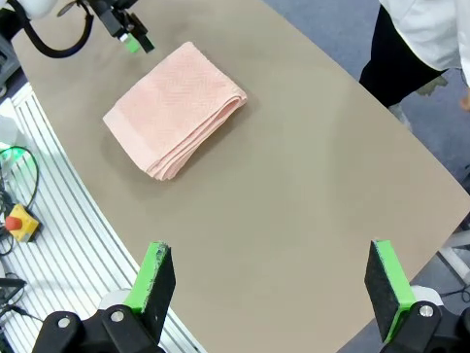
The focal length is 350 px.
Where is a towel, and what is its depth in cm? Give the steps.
Pixel: (177, 106)
Endpoints: (128, 156), (214, 67)
Size in the image = sqrt((214 - 128)^2 + (156 - 67)^2) = 124 px
Real size: about 24.5 cm
Distance from the camera = focal length * real size / size in the image = 350 * 24.5 / 124 = 69.2 cm
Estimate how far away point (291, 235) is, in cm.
64.8
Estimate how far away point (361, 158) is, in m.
0.682
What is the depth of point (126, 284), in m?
0.771
